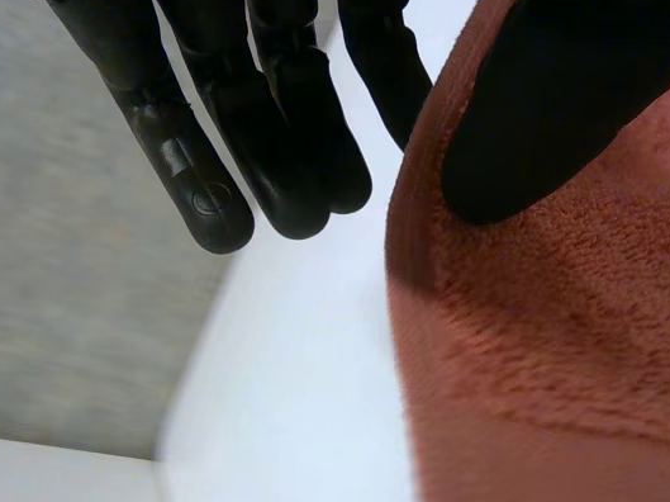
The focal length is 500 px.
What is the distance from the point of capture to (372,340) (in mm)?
341

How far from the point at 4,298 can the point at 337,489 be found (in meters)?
0.447

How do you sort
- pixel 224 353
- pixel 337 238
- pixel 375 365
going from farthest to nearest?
pixel 224 353 → pixel 337 238 → pixel 375 365

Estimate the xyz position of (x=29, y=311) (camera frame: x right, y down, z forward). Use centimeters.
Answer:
(-34.2, 6.7, 56.8)

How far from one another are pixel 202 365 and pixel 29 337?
19.2 cm

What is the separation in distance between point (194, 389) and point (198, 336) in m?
0.075

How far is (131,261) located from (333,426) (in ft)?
1.229

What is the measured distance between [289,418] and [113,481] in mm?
299

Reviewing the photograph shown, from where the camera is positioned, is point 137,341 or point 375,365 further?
point 137,341

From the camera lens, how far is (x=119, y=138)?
0.577 m

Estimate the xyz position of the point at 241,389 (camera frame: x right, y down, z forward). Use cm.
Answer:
(-9.1, 13.6, 49.2)

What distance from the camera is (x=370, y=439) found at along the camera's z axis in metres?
0.307

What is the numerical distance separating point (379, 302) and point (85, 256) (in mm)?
396

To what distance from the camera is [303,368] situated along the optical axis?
1.334ft

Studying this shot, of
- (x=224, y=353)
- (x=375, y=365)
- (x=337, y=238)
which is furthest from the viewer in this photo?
(x=224, y=353)

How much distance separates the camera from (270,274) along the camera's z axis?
1.756ft

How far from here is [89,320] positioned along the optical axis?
1.958 feet

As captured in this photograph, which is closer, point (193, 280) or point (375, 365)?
point (375, 365)

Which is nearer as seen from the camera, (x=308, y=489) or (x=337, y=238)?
(x=308, y=489)

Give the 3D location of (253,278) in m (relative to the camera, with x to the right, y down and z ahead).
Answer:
(-0.092, 0.031, 0.572)

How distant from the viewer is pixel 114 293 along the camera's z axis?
60.4 cm

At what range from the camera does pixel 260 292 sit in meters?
0.542

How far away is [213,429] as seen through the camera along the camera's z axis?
20.23 inches
